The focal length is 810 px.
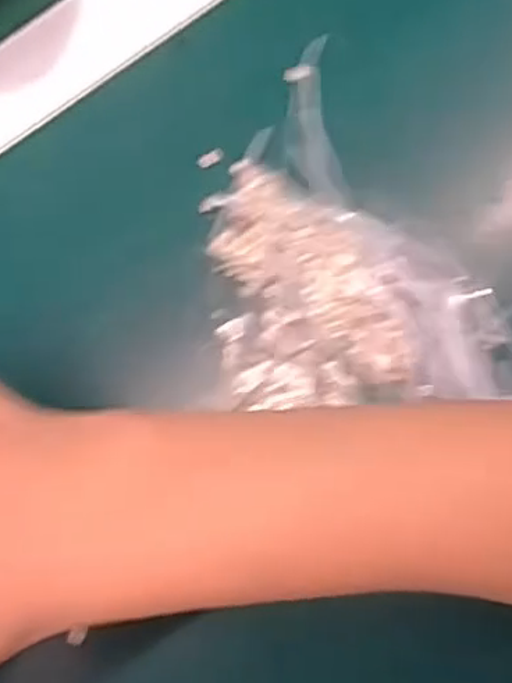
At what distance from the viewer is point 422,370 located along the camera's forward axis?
1.043ft

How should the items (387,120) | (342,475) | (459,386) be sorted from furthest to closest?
1. (387,120)
2. (459,386)
3. (342,475)

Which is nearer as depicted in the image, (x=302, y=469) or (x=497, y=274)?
(x=302, y=469)

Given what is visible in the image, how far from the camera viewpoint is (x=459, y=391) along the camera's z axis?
1.039ft

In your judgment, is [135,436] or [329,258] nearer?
[135,436]

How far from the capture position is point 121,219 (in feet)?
1.148

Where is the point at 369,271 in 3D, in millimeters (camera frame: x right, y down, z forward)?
(45, -27, 325)

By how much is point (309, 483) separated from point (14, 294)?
0.186m

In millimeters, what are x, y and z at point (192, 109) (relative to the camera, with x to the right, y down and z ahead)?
(-27, -98, 354)

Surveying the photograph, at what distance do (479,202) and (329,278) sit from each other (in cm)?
12.4

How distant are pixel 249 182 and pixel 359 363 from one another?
87mm

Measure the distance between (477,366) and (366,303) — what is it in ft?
0.163

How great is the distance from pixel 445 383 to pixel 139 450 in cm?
16.7

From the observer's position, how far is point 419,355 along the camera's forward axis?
0.319 m

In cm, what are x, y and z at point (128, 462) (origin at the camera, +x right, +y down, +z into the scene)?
(-2.9, 2.8, 18.2)

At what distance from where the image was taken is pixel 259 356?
328mm

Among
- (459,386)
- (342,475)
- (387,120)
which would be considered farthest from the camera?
(387,120)

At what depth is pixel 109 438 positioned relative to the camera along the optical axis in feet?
0.606

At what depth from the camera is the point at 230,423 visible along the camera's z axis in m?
0.201

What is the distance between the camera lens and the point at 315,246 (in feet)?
1.086

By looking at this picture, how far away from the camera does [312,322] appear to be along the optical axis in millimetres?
327

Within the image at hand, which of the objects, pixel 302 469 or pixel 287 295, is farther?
pixel 287 295

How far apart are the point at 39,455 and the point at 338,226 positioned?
18.8 centimetres
